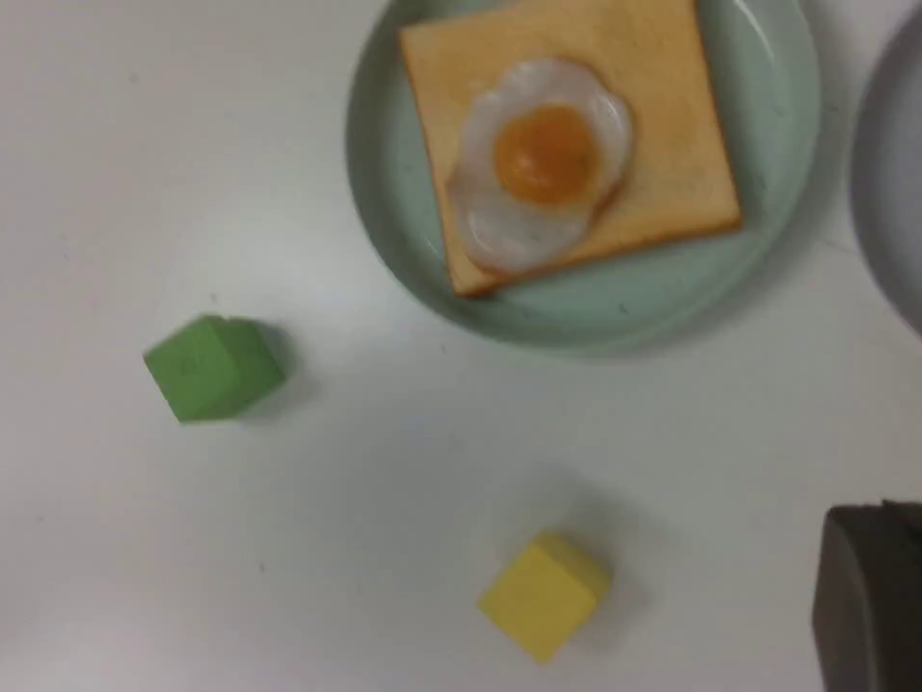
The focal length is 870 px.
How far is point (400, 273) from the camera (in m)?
0.358
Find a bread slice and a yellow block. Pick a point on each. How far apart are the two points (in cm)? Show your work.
Bread slice: at (633, 37), depth ≈ 32.8 cm
Yellow block: at (543, 597), depth ≈ 32.9 cm
Offset across the image ≈ 21.4 cm
Depth offset = 32.9 − 32.8 = 0.1 cm
Distance = √(offset across the image² + depth offset²) = √(21.4² + 0.1²) = 21.4 cm
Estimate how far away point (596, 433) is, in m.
0.360
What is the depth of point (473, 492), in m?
0.371
